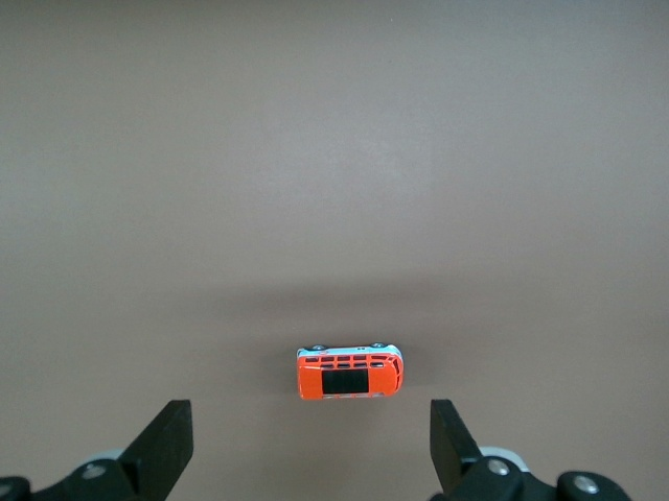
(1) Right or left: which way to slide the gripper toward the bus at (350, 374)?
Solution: right
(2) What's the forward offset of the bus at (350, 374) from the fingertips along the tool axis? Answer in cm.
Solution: 26.4 centimeters
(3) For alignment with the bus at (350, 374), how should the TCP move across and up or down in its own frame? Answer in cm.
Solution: right: 2.4 centimeters, down: 9.0 centimeters
